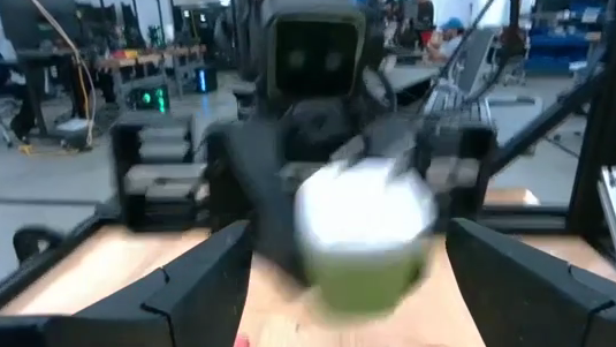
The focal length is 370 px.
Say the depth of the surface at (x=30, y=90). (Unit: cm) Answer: ~384.4 cm
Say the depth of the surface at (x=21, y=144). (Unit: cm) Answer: ~390.4 cm
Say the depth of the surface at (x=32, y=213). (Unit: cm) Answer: ~253.2 cm
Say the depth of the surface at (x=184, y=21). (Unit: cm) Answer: ~535.6 cm
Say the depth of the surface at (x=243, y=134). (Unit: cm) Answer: ~15.3 cm
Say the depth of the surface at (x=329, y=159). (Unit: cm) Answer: ~18.3 cm
